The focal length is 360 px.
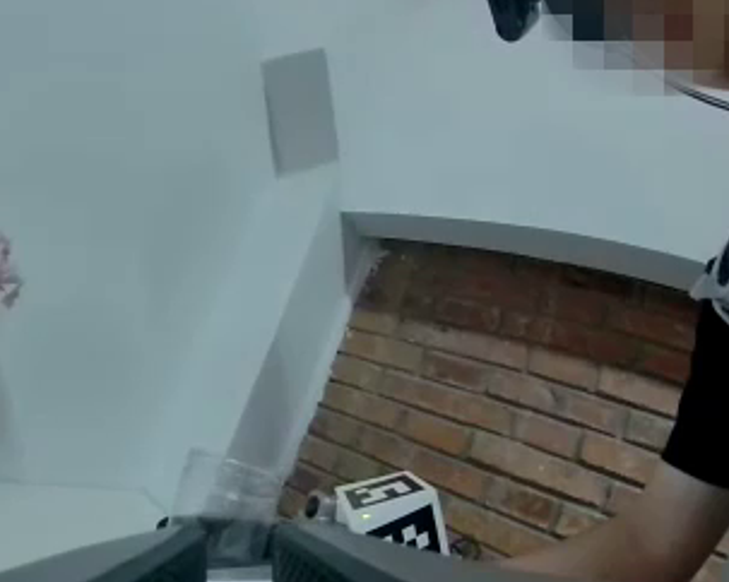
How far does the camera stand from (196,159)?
22.13 inches

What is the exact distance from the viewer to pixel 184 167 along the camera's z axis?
0.541 m

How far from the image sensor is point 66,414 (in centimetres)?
37.7

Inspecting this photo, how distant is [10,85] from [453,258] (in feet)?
2.545

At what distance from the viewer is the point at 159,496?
49.2 cm

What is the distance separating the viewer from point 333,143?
0.686 meters

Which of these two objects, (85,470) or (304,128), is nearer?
(85,470)

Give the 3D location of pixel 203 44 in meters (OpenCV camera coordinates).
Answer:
(-0.241, -0.440, 0.546)

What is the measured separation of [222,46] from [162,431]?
0.712m

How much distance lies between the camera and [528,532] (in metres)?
0.519

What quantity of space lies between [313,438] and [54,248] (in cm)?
56.9

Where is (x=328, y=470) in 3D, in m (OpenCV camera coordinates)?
(-0.054, 0.338, 0.643)

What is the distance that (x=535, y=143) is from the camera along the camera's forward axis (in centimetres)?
60.9

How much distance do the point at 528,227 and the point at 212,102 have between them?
553mm

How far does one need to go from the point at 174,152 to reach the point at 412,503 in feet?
1.893

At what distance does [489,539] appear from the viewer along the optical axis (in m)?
0.527

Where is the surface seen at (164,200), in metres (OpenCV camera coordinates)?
(-0.301, -0.154, 0.514)

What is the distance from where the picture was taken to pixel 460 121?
0.632 m

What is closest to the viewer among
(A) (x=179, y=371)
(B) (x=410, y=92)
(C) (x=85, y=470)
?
(C) (x=85, y=470)

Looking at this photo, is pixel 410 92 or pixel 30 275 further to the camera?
pixel 410 92

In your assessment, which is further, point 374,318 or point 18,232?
point 374,318

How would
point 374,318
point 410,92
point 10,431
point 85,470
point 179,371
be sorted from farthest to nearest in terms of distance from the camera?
point 374,318, point 410,92, point 179,371, point 85,470, point 10,431

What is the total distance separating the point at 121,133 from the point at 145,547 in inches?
21.89
